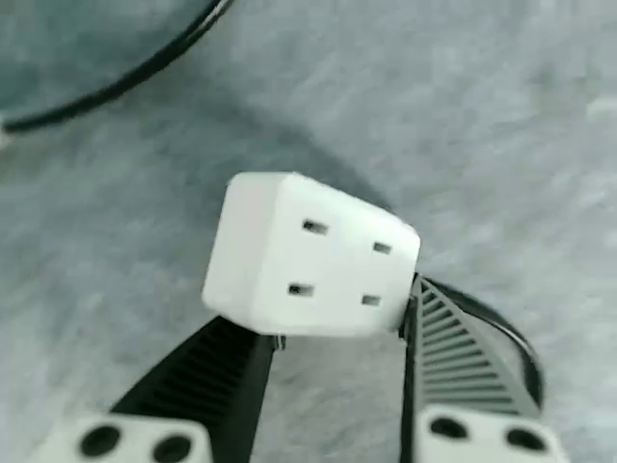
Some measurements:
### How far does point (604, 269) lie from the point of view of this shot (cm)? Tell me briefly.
About 12.4 centimetres.

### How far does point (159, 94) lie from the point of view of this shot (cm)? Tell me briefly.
About 10.9 centimetres.

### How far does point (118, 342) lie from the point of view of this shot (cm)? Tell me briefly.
About 13.9 centimetres.

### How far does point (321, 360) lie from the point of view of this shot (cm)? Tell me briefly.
About 13.7 centimetres.

